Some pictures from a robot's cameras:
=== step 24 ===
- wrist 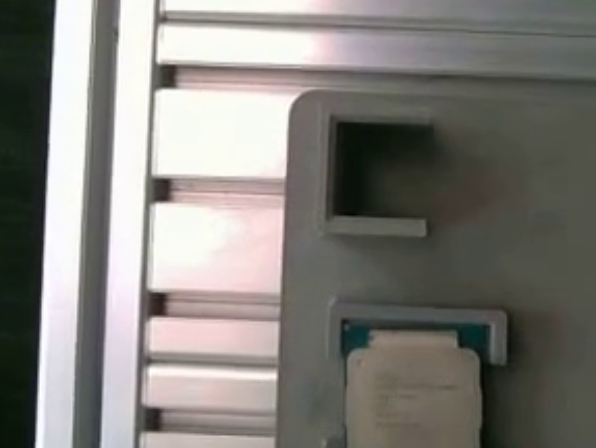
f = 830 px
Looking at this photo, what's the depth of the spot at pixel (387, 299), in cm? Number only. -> 27.9
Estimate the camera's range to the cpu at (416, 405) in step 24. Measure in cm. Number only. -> 26.3
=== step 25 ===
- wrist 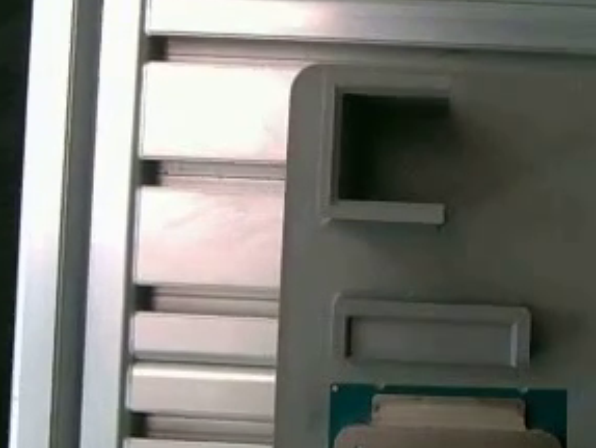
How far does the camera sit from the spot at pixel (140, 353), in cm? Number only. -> 27.2
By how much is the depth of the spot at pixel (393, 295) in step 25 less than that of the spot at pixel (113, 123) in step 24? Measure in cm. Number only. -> 5.0
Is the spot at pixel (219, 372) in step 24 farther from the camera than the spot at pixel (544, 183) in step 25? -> Yes
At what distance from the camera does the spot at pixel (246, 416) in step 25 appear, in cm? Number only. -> 26.7
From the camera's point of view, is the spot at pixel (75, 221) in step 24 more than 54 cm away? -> No
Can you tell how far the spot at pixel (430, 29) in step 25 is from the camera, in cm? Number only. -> 25.7
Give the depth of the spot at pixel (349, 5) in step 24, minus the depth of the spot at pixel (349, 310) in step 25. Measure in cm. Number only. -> 4.5
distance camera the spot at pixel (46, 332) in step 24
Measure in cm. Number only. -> 30.1
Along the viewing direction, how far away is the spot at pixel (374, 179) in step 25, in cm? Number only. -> 25.3
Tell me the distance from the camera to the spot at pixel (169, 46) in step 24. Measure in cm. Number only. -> 29.4
